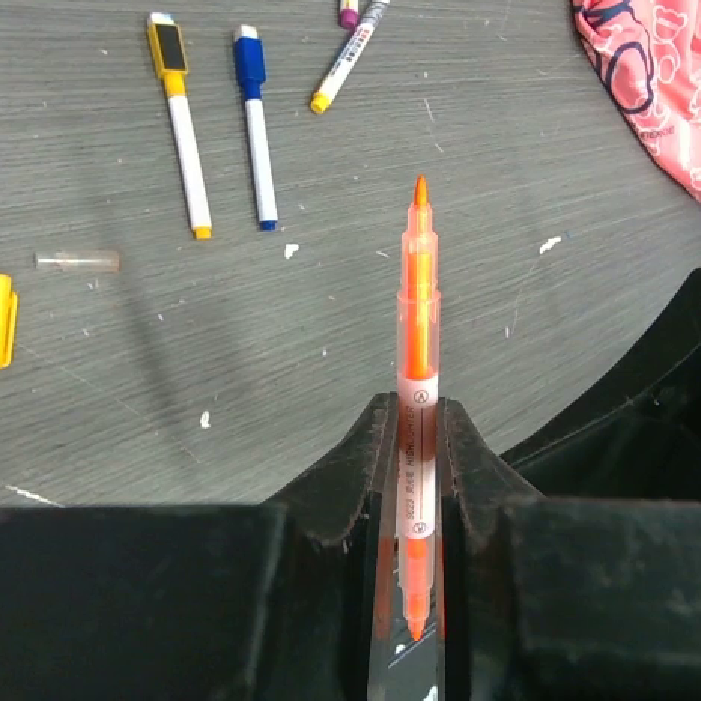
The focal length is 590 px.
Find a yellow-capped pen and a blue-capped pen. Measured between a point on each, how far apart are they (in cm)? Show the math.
Yellow-capped pen: pixel (167, 47), depth ≈ 29.2 cm
Blue-capped pen: pixel (247, 45), depth ≈ 31.7 cm
Gap in the image plane ≈ 3.5 cm
Depth gap = 31.7 - 29.2 = 2.5 cm
Distance = sqrt(gap in the image plane^2 + depth gap^2) = sqrt(3.5^2 + 2.5^2) = 4.3 cm
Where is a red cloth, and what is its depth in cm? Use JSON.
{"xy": [658, 35], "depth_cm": 53.8}
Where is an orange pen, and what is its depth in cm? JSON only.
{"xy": [417, 301], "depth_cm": 13.1}
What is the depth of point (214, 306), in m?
0.312
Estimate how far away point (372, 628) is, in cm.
9.1
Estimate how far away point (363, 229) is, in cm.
37.4
